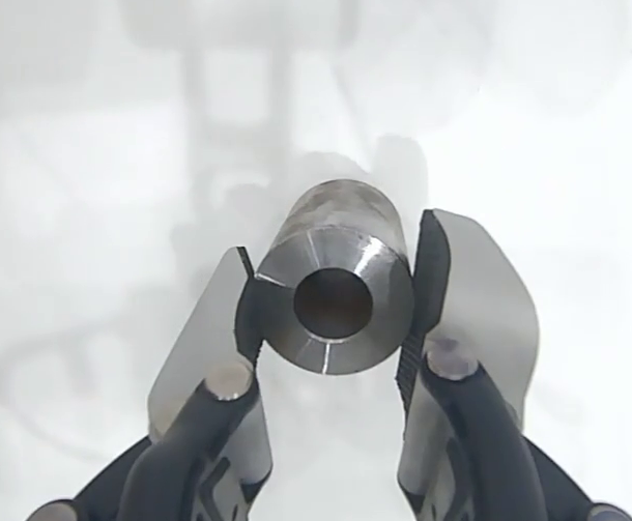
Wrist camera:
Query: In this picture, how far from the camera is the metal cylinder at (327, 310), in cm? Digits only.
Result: 11.0
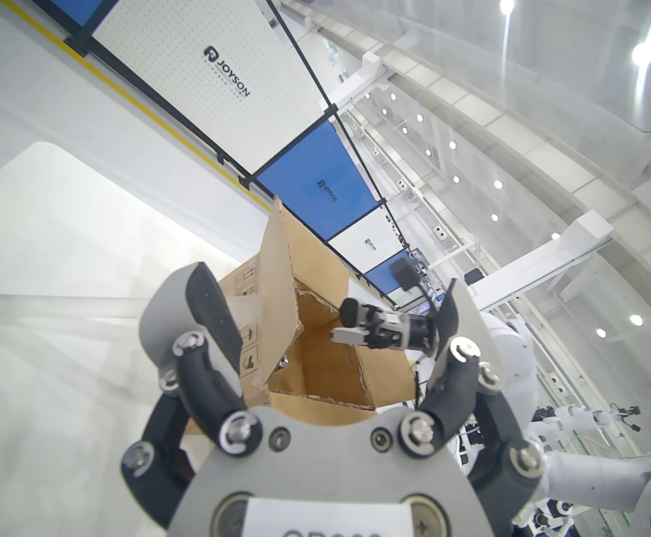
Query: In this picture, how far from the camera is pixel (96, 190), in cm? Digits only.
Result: 40.2
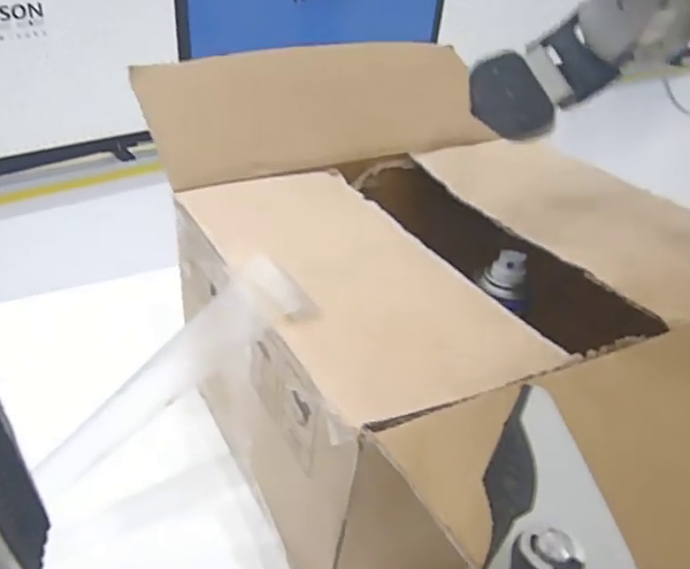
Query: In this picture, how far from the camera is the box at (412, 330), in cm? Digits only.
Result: 26.2
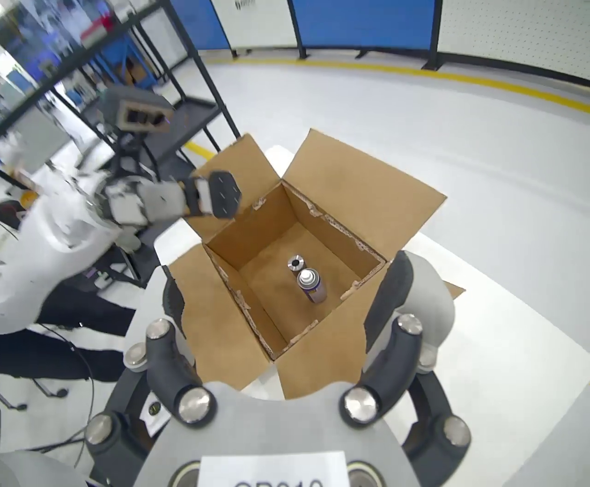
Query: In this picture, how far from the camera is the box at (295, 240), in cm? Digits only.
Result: 58.4
